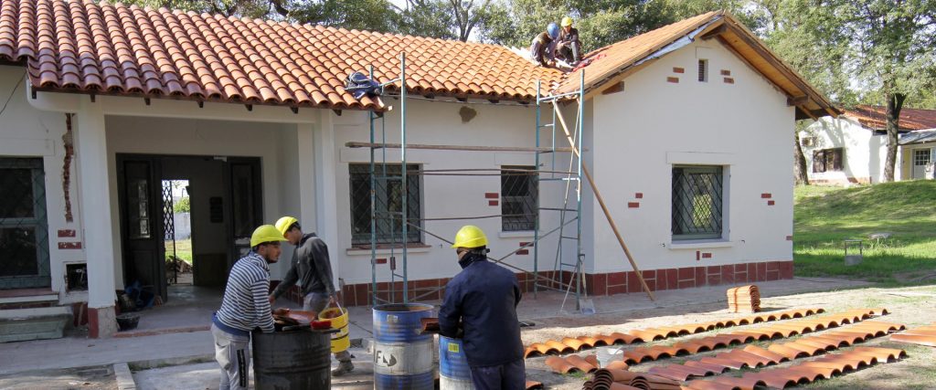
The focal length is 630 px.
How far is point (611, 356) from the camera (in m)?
5.910
